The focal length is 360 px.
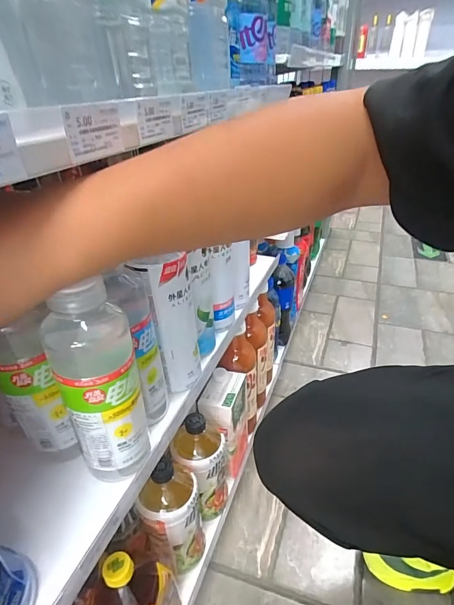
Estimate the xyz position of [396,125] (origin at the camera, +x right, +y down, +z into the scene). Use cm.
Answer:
(10.9, -11.3, 23.6)

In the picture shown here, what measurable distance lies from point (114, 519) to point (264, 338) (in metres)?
0.47

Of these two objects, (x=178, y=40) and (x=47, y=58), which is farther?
(x=178, y=40)

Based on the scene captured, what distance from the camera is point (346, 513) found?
32.7cm

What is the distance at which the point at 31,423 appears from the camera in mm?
333

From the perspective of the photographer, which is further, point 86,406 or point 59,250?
point 86,406

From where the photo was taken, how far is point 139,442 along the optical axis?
0.33m

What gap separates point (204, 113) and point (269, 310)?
0.48 metres

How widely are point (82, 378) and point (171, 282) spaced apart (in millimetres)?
138

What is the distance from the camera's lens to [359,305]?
134.6 cm

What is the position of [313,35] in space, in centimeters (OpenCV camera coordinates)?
(18.6, -55.8, 80.2)

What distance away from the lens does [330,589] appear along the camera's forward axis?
566mm

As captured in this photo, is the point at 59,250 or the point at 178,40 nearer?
the point at 59,250

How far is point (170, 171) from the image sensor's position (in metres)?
0.24

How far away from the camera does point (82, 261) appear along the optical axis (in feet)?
0.75

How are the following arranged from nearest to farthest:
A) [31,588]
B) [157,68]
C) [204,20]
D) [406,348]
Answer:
[31,588], [157,68], [204,20], [406,348]

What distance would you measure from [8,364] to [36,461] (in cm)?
13.9

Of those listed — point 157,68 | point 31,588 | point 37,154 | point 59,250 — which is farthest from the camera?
point 157,68

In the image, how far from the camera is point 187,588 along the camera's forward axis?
0.51 m

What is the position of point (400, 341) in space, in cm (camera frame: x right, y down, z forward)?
(57.4, 13.2, 114.2)

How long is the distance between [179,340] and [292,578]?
1.666 feet

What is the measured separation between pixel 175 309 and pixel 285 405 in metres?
0.17

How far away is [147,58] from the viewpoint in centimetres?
30.2
